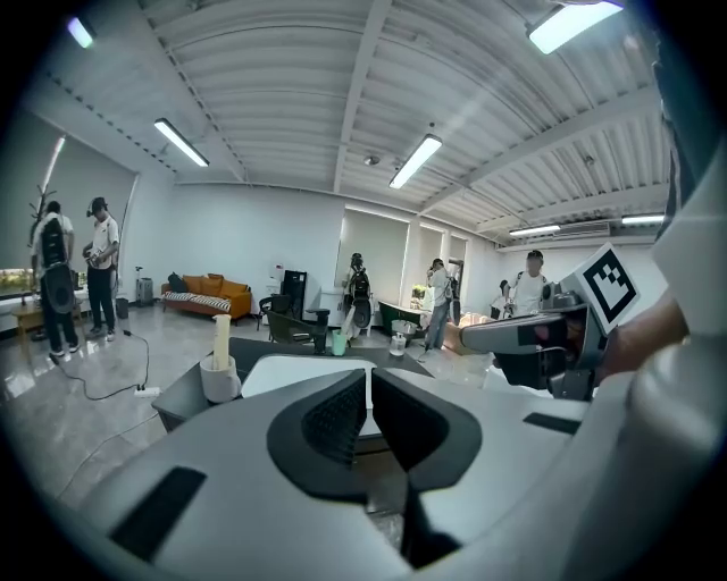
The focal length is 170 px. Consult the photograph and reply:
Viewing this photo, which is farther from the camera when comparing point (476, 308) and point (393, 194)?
point (476, 308)

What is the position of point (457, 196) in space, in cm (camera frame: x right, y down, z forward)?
(178.9, -176.2, 287.2)

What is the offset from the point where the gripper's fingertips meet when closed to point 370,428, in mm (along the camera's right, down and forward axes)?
(6, 280, 227)

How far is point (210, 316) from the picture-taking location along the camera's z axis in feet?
8.375

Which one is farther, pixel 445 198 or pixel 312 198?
pixel 312 198

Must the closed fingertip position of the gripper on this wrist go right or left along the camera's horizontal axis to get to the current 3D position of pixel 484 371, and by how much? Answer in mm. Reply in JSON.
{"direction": "right", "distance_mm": 1719}

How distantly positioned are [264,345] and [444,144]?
107.38 inches

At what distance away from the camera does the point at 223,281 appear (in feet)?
8.986

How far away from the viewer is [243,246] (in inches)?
114.44

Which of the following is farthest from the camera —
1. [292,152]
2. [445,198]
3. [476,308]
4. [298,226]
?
[476,308]

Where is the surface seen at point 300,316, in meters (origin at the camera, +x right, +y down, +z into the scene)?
(-1.159, 0.518, 2.943)

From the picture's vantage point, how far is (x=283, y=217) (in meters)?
3.081

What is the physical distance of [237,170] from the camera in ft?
7.575

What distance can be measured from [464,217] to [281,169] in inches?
164.41

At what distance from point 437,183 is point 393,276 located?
2.115m

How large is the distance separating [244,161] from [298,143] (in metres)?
1.237

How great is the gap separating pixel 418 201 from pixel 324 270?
2.543 m

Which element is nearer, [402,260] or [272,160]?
[272,160]

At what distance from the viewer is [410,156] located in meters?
1.700

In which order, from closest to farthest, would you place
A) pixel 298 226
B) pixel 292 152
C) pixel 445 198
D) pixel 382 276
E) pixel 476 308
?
pixel 292 152, pixel 445 198, pixel 298 226, pixel 382 276, pixel 476 308

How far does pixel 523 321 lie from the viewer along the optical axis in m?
0.132

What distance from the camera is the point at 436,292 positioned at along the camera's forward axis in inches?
104.47

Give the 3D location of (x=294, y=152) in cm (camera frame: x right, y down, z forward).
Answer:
(-109.5, -210.5, 215.3)

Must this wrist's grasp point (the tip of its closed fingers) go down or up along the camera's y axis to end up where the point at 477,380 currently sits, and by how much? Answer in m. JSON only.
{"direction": "down", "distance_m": 1.153}

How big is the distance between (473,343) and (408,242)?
396.9 centimetres

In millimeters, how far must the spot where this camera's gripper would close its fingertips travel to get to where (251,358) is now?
622

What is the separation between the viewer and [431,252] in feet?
13.349
